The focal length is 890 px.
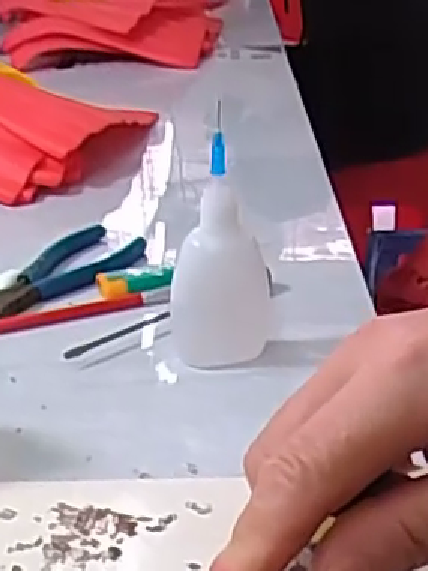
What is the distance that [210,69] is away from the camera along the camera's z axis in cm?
97.8

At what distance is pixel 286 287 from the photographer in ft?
1.60

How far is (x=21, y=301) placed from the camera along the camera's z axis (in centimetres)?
46.3

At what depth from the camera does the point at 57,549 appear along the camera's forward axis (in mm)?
297

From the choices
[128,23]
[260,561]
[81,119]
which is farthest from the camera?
[128,23]

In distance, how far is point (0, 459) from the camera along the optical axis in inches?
13.71

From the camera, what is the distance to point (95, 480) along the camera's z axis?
1.099ft

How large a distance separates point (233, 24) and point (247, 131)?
0.16m

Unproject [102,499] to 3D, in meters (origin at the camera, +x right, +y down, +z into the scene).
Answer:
(-0.041, 0.079, 0.322)

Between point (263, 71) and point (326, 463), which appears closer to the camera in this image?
point (326, 463)

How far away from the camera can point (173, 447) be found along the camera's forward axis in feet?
1.16

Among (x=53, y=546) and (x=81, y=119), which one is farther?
(x=81, y=119)

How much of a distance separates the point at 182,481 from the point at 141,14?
2.425 feet

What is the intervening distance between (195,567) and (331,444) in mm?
102

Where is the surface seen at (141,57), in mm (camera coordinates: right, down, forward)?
(-77, -237, 967)

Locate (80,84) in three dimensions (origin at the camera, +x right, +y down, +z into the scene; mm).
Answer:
(-148, -218, 1005)

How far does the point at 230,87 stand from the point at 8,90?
1.233 ft

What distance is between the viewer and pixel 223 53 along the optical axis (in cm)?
99.2

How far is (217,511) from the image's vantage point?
31.5 cm

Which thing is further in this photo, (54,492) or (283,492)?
(54,492)

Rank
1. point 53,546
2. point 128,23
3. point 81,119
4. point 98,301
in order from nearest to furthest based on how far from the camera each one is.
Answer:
point 53,546, point 98,301, point 81,119, point 128,23

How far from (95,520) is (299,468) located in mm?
125

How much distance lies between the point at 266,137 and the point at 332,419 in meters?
0.87
